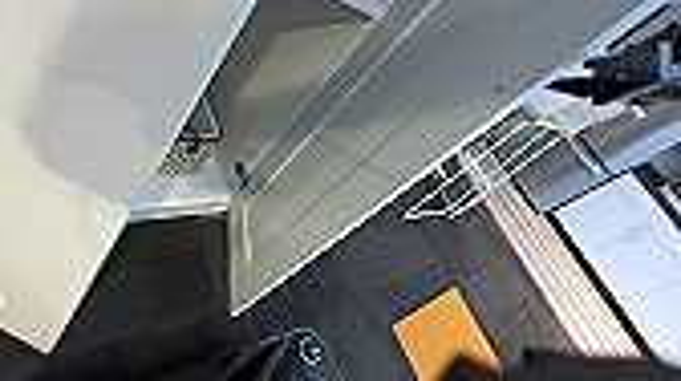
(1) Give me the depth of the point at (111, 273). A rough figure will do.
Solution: 92 cm.
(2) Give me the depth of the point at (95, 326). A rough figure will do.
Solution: 84 cm.
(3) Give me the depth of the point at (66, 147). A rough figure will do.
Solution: 37 cm.
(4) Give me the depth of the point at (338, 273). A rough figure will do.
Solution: 143 cm.
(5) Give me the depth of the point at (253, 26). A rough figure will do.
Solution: 105 cm.
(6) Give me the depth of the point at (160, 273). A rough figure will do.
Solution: 100 cm.
